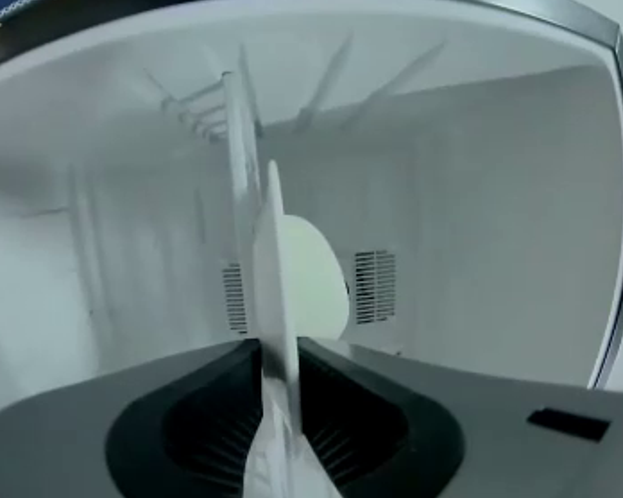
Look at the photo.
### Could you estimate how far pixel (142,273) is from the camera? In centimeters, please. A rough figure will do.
26

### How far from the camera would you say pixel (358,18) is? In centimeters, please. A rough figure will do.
7

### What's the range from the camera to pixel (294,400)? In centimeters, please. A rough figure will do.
10

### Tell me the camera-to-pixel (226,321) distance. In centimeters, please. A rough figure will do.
28

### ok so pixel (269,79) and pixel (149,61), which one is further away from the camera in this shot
pixel (269,79)

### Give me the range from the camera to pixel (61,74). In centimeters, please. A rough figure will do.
7

